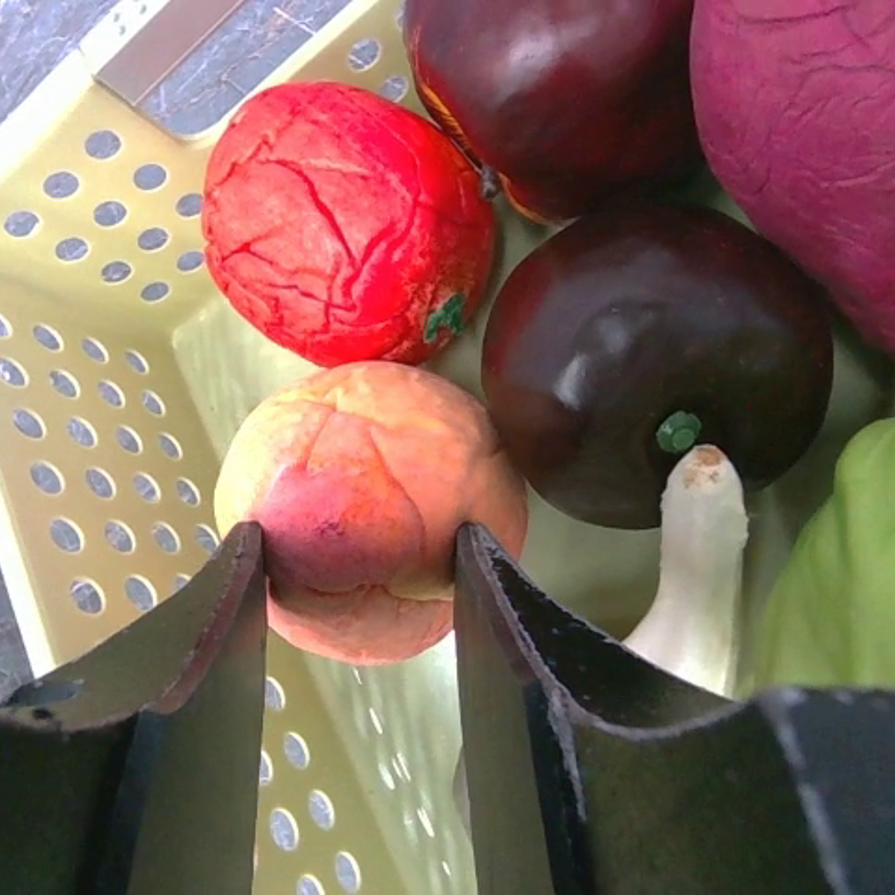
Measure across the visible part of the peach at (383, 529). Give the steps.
Physical size ≈ 5.6 cm
Edges: (305, 378), (440, 638)
Apparent size = √((440 - 305)² + (638 - 378)²) = 293 px
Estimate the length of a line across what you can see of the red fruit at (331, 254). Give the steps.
Physical size ≈ 5.8 cm
Edges: (285, 348), (405, 108)
Apparent size = √((405 - 285)² + (348 - 108)²) = 268 px
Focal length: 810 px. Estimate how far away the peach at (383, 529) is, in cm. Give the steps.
Distance = focal length · physical size / apparent size = 810 · 5.6 / 293 = 15.5 cm
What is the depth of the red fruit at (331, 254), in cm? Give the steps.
Distance = focal length · physical size / apparent size = 810 · 5.8 / 268 = 17.5 cm
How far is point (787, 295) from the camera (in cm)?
13.5
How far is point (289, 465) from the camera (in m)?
0.143
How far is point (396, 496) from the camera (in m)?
0.140
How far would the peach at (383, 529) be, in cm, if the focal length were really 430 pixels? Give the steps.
Distance = focal length · physical size / apparent size = 430 · 5.6 / 293 = 8.2 cm
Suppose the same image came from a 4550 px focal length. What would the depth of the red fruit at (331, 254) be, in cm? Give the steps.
Distance = focal length · physical size / apparent size = 4550 · 5.8 / 268 = 98.5 cm
